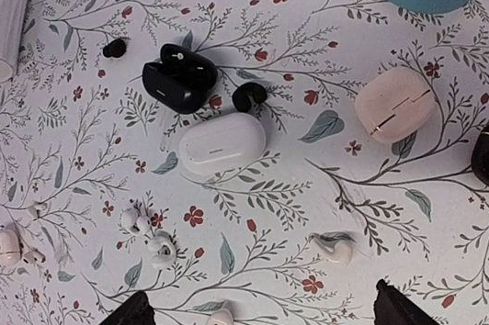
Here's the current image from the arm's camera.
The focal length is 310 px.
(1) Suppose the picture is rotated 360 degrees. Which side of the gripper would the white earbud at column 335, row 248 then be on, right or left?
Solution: right
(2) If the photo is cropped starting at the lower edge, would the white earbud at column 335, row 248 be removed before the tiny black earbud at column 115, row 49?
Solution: yes
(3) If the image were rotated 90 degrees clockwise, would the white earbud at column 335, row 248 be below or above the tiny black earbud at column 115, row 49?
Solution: below
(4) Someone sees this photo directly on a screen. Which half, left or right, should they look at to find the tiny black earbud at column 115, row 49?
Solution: left
